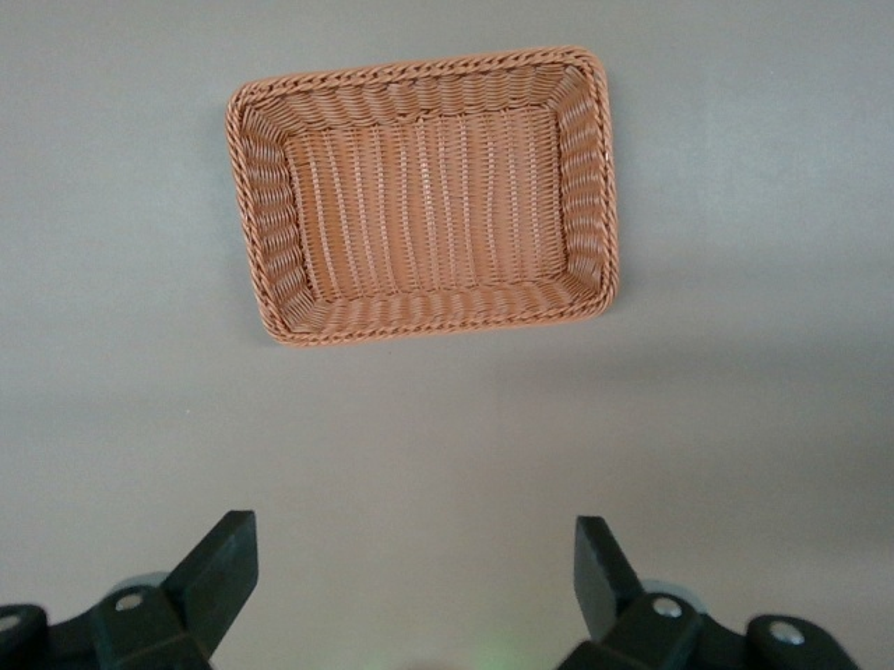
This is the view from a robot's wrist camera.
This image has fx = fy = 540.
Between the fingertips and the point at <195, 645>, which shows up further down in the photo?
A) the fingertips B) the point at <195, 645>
B)
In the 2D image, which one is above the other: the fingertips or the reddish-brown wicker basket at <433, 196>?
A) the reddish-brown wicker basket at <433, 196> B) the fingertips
A)
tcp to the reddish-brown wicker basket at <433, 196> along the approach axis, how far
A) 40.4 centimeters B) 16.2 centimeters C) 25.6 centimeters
A)
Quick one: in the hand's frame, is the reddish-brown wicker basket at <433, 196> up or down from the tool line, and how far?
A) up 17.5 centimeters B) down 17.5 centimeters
A)
